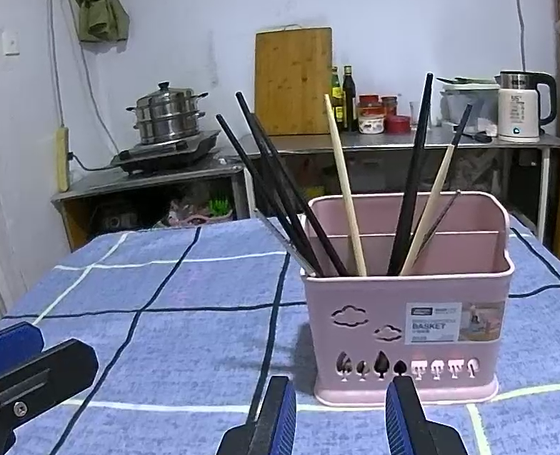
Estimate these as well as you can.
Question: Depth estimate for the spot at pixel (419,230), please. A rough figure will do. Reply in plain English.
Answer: About 30 cm from the camera.

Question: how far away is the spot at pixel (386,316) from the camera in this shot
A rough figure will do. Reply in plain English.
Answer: 28 cm or so.

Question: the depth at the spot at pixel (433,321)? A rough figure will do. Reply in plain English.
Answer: Maybe 28 cm.

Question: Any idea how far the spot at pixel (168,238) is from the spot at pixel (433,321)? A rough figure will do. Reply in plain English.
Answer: They're about 53 cm apart.

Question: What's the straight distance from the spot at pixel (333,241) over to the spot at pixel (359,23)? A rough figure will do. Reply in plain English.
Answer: Roughly 156 cm.

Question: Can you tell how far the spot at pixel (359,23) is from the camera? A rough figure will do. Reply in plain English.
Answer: About 162 cm from the camera.

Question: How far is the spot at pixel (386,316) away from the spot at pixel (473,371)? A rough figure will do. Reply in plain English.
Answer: ~8 cm

